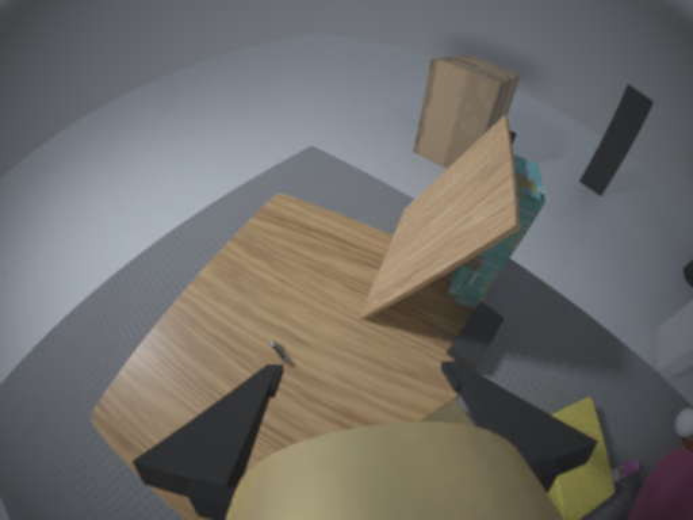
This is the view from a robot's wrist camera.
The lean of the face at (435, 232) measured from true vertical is 25 degrees.
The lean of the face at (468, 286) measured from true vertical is 0 degrees.
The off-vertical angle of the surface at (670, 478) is 72 degrees.
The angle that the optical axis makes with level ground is 52 degrees.
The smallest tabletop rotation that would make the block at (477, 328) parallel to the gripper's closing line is 47 degrees.
